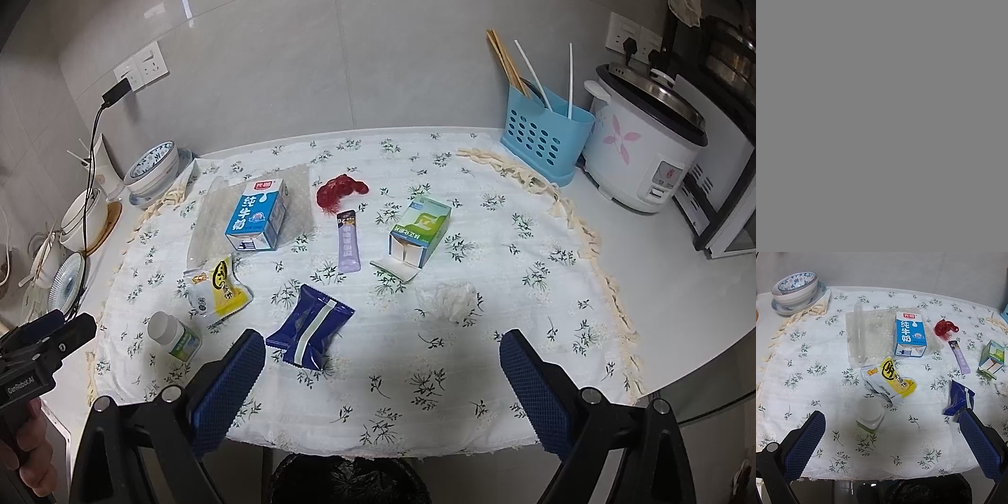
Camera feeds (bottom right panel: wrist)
Need depth of the red crumpled wrapper located at column 944, row 328 from the camera. I need it in centimetres. Roughly is fine.

43 centimetres.

The blue milk carton located at column 909, row 334 less wide than 2.9 centimetres? True or false?

False.

How far does the white pill bottle located at column 869, row 414 lie from the point of view of this shot? I need it in centimetres. Roughly is fine.

23 centimetres.

